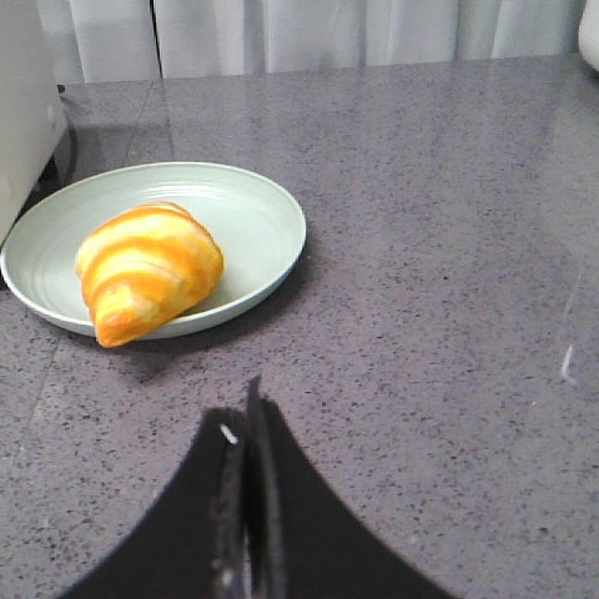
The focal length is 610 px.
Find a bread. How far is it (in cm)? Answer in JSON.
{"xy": [150, 262], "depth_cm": 31.6}
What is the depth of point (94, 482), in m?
0.282
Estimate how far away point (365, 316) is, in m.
0.362
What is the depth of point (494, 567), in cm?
23.9
